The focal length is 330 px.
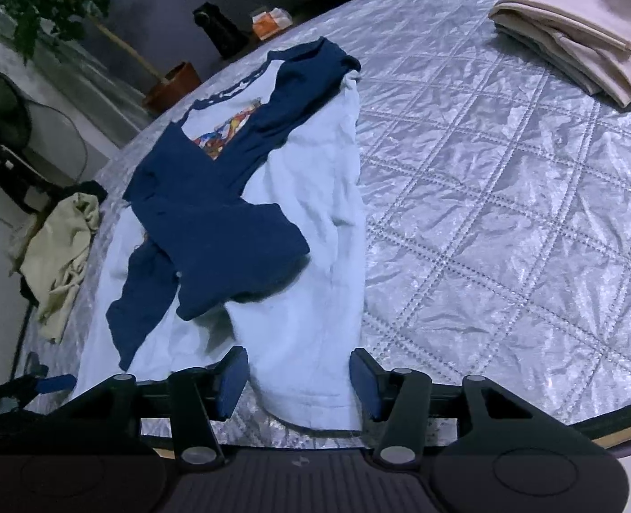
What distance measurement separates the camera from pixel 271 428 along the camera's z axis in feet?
0.594

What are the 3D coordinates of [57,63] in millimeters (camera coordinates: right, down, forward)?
(-1034, -818, 890)

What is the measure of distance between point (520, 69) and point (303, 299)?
0.898 feet

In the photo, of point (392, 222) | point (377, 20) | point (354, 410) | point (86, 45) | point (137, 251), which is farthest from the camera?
point (86, 45)

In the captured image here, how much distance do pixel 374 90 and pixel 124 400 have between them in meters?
0.323

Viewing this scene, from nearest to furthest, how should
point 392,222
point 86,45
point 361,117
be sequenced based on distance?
point 392,222
point 361,117
point 86,45

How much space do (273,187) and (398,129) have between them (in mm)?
117

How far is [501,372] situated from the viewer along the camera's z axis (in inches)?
5.35

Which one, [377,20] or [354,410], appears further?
[377,20]

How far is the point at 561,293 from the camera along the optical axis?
0.448ft

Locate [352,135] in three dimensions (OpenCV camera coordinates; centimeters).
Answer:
(3.2, -10.3, 27.1)

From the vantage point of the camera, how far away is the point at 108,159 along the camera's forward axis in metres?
1.249

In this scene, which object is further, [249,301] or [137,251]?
[137,251]

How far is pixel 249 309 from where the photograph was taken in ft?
0.693

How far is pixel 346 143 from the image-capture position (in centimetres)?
27.1

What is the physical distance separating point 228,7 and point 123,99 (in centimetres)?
61.1

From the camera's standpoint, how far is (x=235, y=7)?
1.145m

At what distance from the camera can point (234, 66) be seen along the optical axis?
22.52 inches

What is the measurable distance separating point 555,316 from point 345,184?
0.169 metres

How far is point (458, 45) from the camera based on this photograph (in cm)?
27.9

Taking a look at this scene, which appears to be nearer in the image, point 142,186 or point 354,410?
point 354,410

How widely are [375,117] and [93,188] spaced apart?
0.621 meters

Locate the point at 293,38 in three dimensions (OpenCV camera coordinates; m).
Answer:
(-0.034, -0.383, 0.498)
